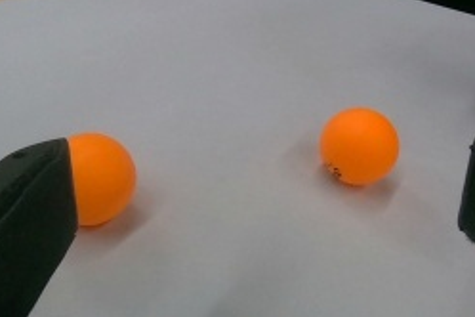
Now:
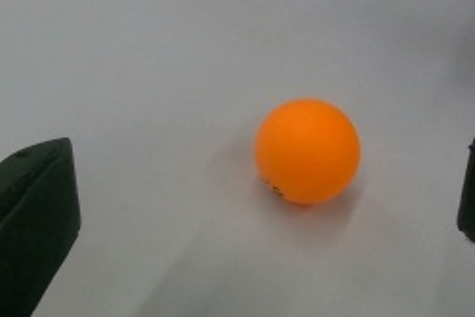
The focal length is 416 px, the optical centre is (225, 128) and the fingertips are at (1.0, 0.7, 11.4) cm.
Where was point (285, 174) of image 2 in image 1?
[343, 159]
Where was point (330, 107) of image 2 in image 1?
[379, 115]
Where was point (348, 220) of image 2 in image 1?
[389, 201]
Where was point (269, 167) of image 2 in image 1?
[332, 154]
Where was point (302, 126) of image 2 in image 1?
[357, 125]
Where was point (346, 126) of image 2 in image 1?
[390, 129]
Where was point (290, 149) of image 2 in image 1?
[348, 139]
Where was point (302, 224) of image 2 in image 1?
[354, 201]
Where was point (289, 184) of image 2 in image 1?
[346, 166]
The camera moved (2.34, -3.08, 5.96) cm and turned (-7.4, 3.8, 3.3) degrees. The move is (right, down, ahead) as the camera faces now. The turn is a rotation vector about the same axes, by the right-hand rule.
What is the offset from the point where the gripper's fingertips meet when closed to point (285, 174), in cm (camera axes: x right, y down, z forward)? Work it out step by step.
Same point in image 1: (343, 159)
Lens distortion: small
Corrected for the turn = (343, 159) rotated by (7.4, -3.8, -3.3) degrees = (314, 99)
Parallax in y = 99 − 174 = -75 px
Pixels from centre = 99 − 128 = -29 px
Depth = (focal length × move down − pixels from centre × move ahead) / parallax = (416 × (-3.08) − (-29) × 5.96) / (-75) = (-1281.28 − (-172.84)) / (-75) = -1108.44 / (-75) = 14.8 cm
Right of the camera = (x − centre x) × depth / focal length = (285 − 225) × 14.8 / 416 = 2.1 cm
Down from the camera = (y − centre y) × depth / focal length = (174 − 128) × 14.8 / 416 = 1.6 cm
From the fingertips = (right, down, depth) − fingertips = (2.1, 1.6, 14.8) − (1.0, 0.7, 11.4) = (1.1, 0.9, 3.4) cm
Between the fingers? no
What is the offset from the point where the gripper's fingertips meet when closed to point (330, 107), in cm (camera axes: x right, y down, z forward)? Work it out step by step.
Same point in image 1: (379, 115)
Lens distortion: small
Corrected for the turn = (379, 115) rotated by (7.4, -3.8, -3.3) degrees = (348, 54)
Parallax in y = 54 − 107 = -53 px
Pixels from centre = 54 − 128 = -74 px
Depth = (focal length × move down − pixels from centre × move ahead) / parallax = (416 × (-3.08) − (-74) × 5.96) / (-53) = (-1281.28 − (-441.04)) / (-53) = -840.24 / (-53) = 15.9 cm
Right of the camera = (x − centre x) × depth / focal length = (330 − 225) × 15.9 / 416 = 4.0 cm
Down from the camera = (y − centre y) × depth / focal length = (107 − 128) × 15.9 / 416 = -0.8 cm
From the fingertips = (right, down, depth) − fingertips = (4.0, -0.8, 15.9) − (1.0, 0.7, 11.4) = (3.0, -1.5, 4.5) cm
Between the fingers? no
